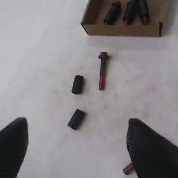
(1) Is the white bench cover at pixel (16,74) further back in the scene than the cardboard box at pixel (124,29)?
Solution: yes
(2) I'm trying to figure out if the spot at (20,162) or the spot at (70,118) is closer to the camera. Which? Tell me briefly.
Solution: The spot at (20,162) is in front.
(3) Which one is less deep in the scene, the spot at (97,133) or the spot at (19,34)? Tell me briefly.
Solution: The spot at (97,133) is in front.
(4) How much is the distance from the white bench cover at pixel (16,74) to the cardboard box at pixel (124,29)? Tell me briefly.
Solution: Looks like 26.6 centimetres.
(5) I want to know how far the spot at (159,168) is from the camera. Tell me briefly.
Solution: That's 8.4 centimetres.
(6) depth from camera for the spot at (25,24)
Tell me briefly.
Solution: The camera is 49.3 centimetres from the spot at (25,24).
